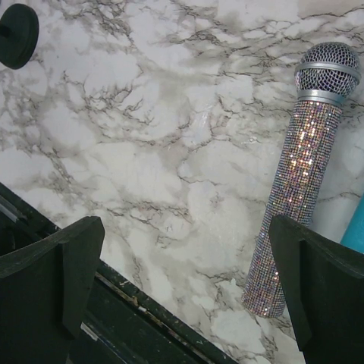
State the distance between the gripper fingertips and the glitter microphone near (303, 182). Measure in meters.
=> About 0.128 m.
